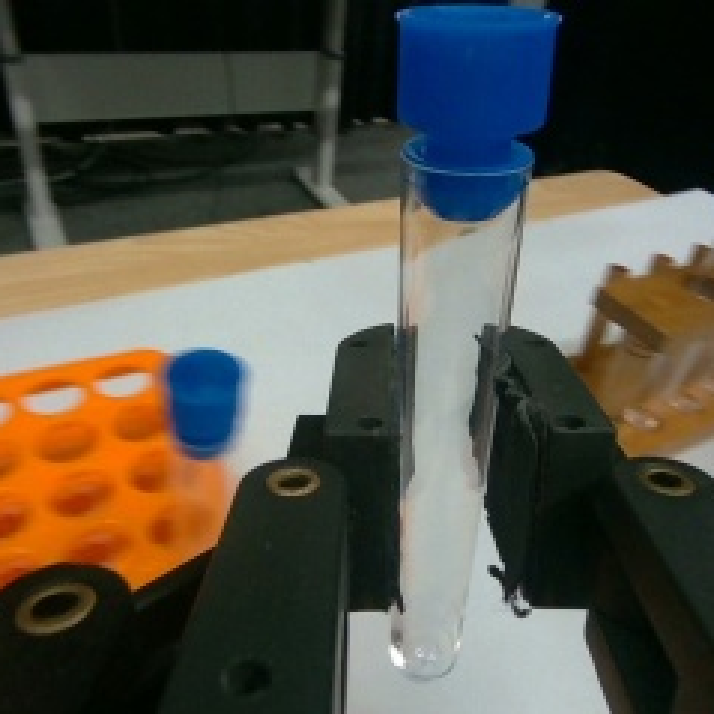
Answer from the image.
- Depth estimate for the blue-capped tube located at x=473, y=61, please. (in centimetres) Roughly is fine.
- About 5 centimetres.
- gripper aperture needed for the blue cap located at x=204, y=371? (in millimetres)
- About 12 millimetres.
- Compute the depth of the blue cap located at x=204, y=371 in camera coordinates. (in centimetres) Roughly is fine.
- About 13 centimetres.
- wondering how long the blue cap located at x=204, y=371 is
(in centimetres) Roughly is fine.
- About 2 centimetres.
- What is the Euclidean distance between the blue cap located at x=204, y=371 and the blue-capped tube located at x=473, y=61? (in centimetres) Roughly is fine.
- About 9 centimetres.
